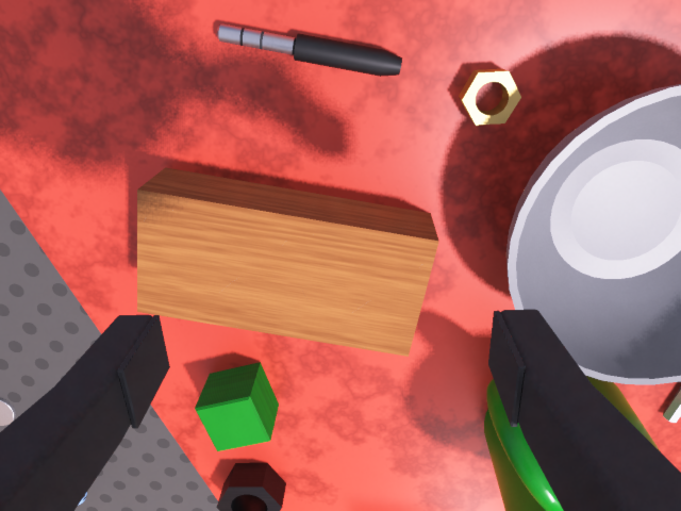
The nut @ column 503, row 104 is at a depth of 21 centimetres.
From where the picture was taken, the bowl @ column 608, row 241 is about 23 centimetres away.
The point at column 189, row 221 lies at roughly 21 centimetres from the camera.
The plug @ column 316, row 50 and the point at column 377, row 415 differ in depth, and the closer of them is the plug @ column 316, row 50.
